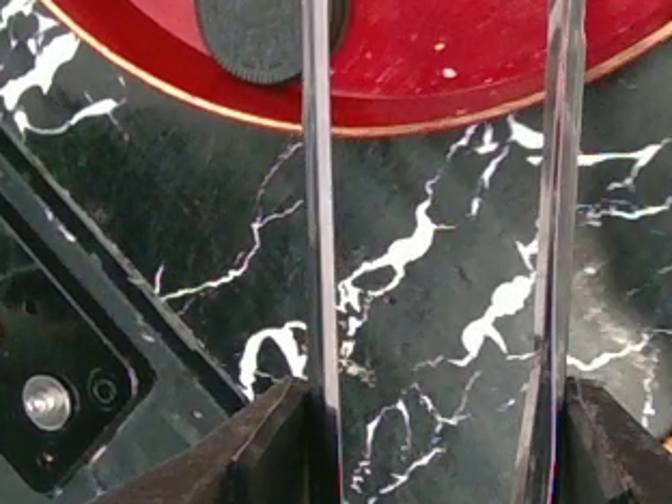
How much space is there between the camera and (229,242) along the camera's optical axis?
0.310m

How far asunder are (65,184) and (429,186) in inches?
5.18

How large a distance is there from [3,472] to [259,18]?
7.96 inches

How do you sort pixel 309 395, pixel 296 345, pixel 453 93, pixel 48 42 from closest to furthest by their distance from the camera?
1. pixel 309 395
2. pixel 453 93
3. pixel 296 345
4. pixel 48 42

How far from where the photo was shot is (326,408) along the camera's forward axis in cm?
14.1

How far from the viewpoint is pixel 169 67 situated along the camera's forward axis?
0.936 ft

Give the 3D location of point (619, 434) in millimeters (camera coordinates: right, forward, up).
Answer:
(34, 109, -22)

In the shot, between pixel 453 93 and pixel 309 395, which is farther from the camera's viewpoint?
pixel 453 93

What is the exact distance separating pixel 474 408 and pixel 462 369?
12 mm

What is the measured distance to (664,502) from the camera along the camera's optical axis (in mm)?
86

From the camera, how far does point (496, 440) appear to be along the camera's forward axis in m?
0.277

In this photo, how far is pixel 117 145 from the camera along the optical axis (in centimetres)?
32.4

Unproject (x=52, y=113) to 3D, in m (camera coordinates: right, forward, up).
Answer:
(-0.093, 0.334, 0.046)

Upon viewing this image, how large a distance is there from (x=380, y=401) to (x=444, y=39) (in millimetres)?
112

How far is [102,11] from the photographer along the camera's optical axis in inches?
11.73

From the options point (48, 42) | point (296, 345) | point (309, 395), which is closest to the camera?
point (309, 395)

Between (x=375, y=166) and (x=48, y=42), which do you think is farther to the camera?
(x=48, y=42)

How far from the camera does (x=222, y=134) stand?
12.03 inches

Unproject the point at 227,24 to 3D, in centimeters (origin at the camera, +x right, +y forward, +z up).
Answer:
(-3.0, 28.0, 6.5)

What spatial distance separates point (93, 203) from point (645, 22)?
0.192m

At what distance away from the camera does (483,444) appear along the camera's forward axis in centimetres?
27.9

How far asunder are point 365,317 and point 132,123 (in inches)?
3.98
